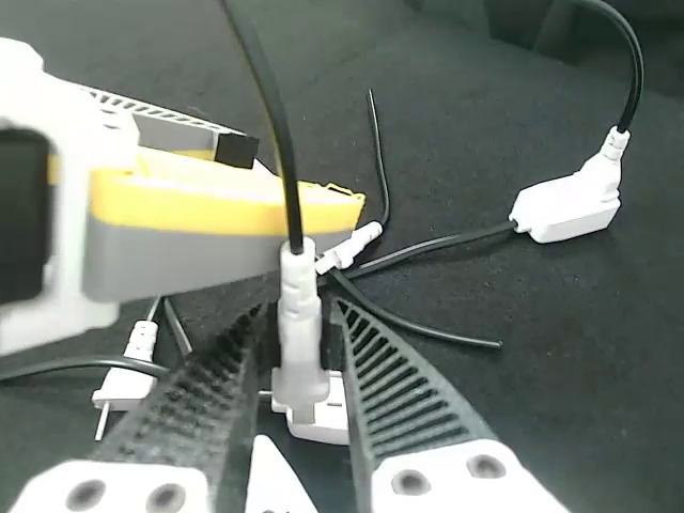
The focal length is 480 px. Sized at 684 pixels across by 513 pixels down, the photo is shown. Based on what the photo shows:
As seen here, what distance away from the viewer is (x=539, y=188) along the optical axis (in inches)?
10.42

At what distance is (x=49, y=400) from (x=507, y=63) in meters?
0.380

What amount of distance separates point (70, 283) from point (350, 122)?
0.906 feet

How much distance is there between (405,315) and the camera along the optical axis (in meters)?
0.236

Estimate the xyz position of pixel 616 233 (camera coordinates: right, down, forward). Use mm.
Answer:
(155, -9, 270)

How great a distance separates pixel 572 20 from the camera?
42.0 centimetres

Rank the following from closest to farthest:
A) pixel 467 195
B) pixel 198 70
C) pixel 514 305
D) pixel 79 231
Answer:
pixel 79 231 → pixel 514 305 → pixel 467 195 → pixel 198 70

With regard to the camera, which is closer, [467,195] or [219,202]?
[219,202]

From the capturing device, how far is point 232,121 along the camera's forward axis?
0.337 m

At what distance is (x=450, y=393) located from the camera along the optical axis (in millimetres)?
94

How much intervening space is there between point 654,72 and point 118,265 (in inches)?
18.67

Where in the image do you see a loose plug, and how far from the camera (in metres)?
[123,389], 0.193 metres

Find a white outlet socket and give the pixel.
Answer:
[316,417]

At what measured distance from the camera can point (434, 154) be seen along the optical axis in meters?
0.314

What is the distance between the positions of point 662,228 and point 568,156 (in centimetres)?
7.1

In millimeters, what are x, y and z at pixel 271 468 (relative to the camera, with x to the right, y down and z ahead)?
(-22, 74, 165)

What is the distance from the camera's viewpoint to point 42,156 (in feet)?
0.241

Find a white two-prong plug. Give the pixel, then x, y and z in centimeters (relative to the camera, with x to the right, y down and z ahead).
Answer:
(300, 332), at (-0.9, 2.1, 12.1)

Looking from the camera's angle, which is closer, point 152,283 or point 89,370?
point 152,283

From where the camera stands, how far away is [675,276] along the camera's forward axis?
0.251 m
